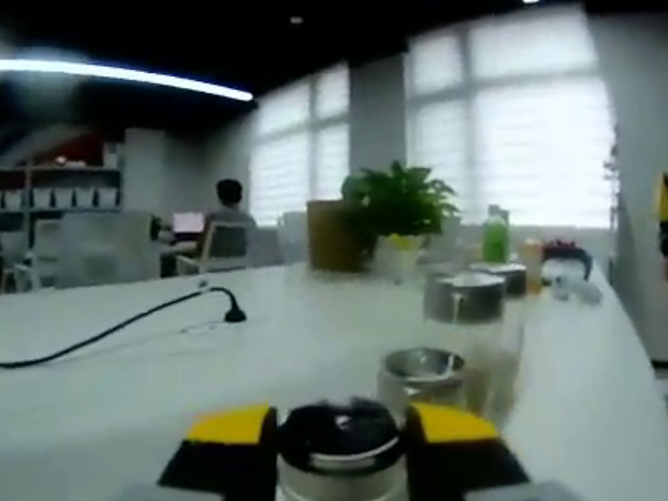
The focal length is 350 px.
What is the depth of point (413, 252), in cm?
101.6
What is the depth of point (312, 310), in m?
0.650
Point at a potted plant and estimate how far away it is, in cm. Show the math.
Position in the image: (398, 205)
Endpoints: (360, 245), (426, 168)
Apparent size = sqrt((426 - 360)^2 + (245 - 168)^2) = 101 px
Real size: about 33.6 cm
Depth = focal length * real size / apparent size = 350 * 33.6 / 101 = 116.4 cm
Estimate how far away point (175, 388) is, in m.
0.299
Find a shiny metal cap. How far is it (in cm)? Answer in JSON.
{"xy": [470, 297], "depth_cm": 20.3}
